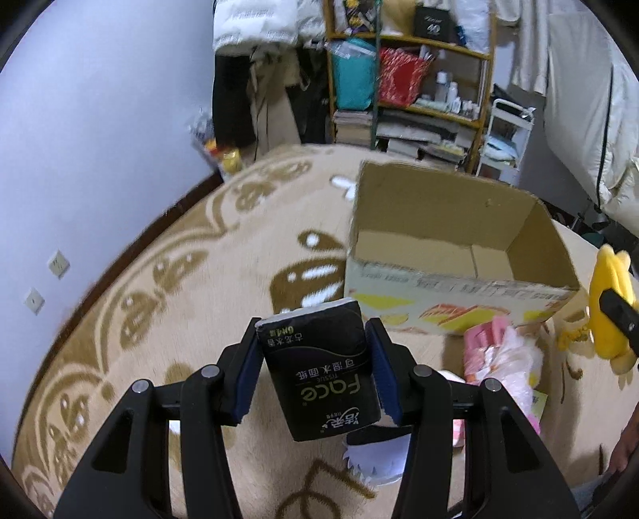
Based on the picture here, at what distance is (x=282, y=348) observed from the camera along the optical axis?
0.099 meters

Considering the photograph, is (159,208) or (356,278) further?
(159,208)

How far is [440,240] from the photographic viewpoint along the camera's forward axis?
0.313m

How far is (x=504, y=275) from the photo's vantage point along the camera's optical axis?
27.1cm

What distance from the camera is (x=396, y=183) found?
26.4 cm

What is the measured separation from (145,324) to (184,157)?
3.425 ft

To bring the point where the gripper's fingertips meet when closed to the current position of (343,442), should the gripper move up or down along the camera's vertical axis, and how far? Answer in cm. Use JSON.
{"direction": "down", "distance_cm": 12.9}

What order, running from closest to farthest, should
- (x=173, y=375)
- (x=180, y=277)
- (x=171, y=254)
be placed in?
(x=173, y=375)
(x=180, y=277)
(x=171, y=254)

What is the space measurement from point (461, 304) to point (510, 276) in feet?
0.581

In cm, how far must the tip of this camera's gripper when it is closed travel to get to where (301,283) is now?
15.7

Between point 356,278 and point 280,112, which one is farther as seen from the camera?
point 280,112

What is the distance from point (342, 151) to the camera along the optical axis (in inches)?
21.12

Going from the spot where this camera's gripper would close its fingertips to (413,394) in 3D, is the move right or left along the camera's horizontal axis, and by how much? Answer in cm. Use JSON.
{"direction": "right", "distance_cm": 3.2}

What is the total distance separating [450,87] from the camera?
0.763 metres

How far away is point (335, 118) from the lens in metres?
0.977

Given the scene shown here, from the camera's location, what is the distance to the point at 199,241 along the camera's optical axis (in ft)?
1.195

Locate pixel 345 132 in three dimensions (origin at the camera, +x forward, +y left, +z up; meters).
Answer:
(1.015, -0.135, 0.585)

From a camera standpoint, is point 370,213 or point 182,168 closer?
point 370,213

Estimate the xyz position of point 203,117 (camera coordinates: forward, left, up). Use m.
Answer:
(0.933, 0.531, 0.676)

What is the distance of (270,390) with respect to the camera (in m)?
0.212

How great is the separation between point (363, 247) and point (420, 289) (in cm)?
14.6

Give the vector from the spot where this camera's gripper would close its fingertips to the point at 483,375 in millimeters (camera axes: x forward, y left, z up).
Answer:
(13, -131, -54)

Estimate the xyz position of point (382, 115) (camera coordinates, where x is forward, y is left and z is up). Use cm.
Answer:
(96.6, -30.8, 66.9)

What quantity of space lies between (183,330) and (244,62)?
3.338 ft

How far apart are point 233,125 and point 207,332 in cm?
97.2

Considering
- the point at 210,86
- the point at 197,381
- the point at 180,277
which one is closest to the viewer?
the point at 197,381

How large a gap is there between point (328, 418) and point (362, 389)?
0.069ft
